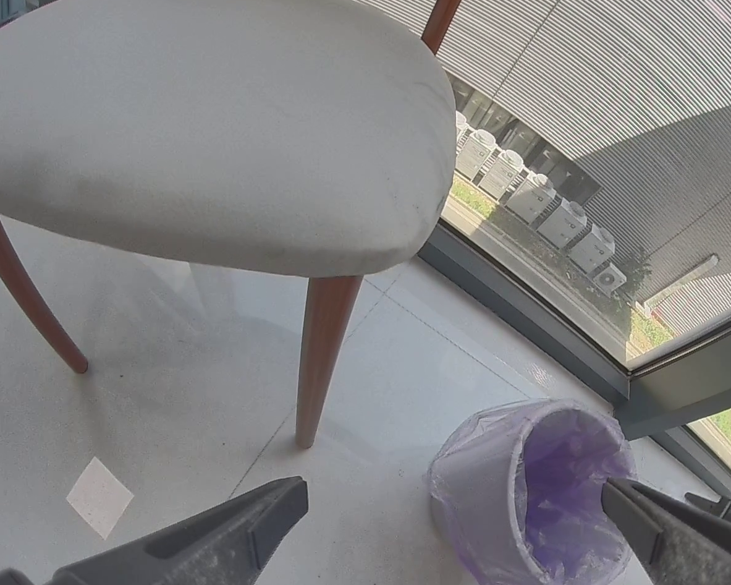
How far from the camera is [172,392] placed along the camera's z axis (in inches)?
17.48

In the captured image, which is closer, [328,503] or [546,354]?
[328,503]

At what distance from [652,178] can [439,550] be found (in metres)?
0.730

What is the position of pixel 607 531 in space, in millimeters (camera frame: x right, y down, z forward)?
(280, 290, 249)

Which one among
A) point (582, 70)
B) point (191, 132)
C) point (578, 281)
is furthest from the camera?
point (578, 281)

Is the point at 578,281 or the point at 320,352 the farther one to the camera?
the point at 578,281

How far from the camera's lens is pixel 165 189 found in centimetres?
9.3

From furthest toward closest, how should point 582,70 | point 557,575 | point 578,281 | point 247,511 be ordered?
point 578,281, point 582,70, point 557,575, point 247,511

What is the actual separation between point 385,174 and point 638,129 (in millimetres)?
554

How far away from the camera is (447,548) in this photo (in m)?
0.396

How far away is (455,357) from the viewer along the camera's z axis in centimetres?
59.6

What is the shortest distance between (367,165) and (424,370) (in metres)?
0.494

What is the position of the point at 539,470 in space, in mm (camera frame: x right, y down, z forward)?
(238, 254, 366)

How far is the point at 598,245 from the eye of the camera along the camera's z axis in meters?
0.540

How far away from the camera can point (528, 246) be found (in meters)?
0.640

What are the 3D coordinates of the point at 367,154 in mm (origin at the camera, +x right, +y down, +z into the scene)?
(0, -54, 124)

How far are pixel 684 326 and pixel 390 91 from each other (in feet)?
2.558

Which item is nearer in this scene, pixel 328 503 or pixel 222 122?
pixel 222 122

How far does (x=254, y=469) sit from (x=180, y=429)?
0.121 metres

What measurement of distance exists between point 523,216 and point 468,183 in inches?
5.35

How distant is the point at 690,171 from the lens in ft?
1.154

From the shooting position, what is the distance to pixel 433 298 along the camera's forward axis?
65.8 centimetres

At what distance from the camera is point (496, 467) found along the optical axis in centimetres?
27.2
